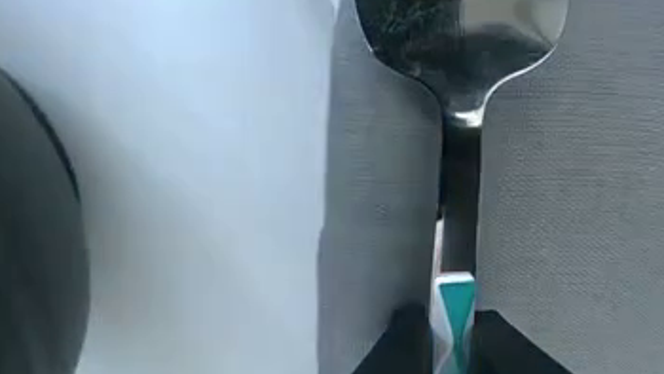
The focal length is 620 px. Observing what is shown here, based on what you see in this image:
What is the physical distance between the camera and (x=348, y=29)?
0.105 m

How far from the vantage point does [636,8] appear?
9.3cm

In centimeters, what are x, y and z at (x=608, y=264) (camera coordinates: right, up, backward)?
(5.3, -1.5, -11.2)

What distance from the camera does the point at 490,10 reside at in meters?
0.094

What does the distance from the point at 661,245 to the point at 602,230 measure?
11mm

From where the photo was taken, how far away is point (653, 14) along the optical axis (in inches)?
3.66

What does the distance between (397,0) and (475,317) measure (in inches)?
2.00

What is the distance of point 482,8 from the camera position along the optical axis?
0.094 m

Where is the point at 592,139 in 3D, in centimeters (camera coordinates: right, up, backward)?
(4.5, 0.8, -10.4)

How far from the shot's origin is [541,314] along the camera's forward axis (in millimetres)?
122

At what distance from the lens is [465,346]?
96 millimetres

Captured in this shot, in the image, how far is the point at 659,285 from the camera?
0.359 feet

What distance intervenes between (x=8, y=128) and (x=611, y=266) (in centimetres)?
11.6

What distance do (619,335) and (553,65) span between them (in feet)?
0.184

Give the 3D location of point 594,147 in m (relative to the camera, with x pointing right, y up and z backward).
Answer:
(0.046, 0.007, -0.105)

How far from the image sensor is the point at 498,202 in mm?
116

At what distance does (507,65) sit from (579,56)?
0.046 feet
